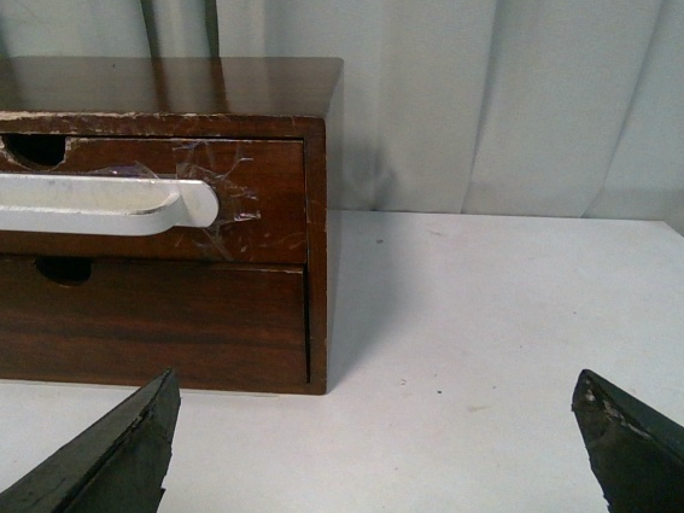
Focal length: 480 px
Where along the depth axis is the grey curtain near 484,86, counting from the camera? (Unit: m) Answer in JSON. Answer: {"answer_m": 0.578}
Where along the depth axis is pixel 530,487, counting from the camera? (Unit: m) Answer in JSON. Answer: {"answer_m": 0.307}
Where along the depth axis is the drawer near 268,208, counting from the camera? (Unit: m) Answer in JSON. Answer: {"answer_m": 0.290}
